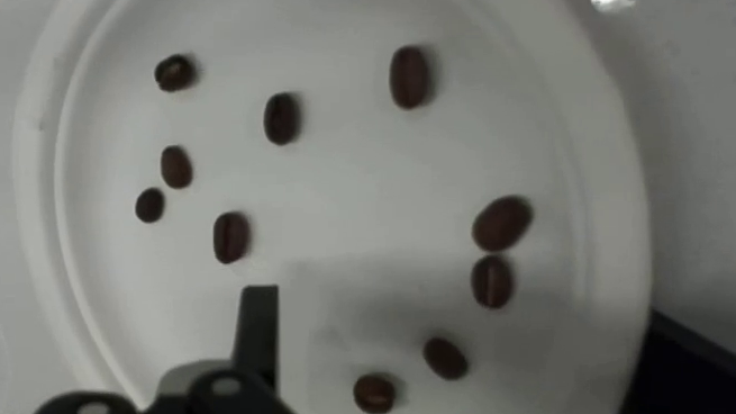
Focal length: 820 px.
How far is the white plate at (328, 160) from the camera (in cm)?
18.0
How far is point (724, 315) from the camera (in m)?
0.15
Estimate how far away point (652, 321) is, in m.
0.15
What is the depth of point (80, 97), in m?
0.19
